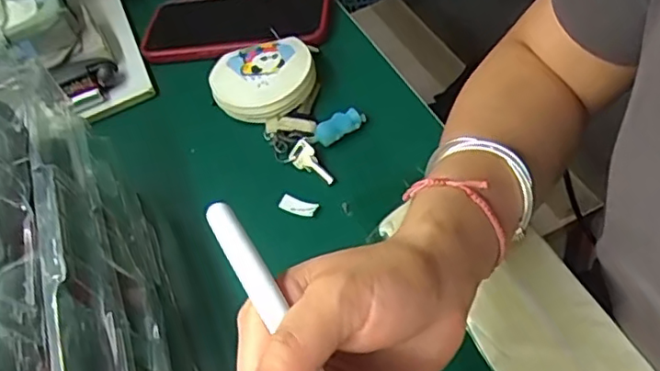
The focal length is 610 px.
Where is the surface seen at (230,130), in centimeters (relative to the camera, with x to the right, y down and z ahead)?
(-7.6, -4.2, 46.5)

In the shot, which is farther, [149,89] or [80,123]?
[149,89]

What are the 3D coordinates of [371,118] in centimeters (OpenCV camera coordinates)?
(3.0, -4.9, 44.0)

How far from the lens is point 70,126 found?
0.39m

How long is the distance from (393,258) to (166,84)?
0.35m

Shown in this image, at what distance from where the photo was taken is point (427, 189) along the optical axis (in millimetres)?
293

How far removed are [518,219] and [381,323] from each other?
0.13 meters

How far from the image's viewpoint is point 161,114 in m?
0.48

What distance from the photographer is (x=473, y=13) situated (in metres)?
1.45

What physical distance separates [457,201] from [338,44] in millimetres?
264

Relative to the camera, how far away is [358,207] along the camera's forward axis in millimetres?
395

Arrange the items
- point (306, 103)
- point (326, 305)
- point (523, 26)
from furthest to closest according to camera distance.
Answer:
point (306, 103) → point (523, 26) → point (326, 305)

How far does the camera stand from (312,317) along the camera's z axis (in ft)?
0.67

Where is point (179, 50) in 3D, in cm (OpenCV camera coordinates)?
(-13.1, -11.8, 52.9)

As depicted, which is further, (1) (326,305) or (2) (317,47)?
(2) (317,47)

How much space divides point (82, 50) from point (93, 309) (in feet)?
1.04

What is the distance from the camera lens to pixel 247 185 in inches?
16.84

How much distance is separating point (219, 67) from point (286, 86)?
2.45 inches

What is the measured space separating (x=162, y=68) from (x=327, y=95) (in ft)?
0.57

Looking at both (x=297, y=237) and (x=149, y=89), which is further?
(x=149, y=89)

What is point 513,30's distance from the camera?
400mm

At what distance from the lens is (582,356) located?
30.6 cm

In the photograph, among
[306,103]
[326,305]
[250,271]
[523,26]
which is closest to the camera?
[326,305]
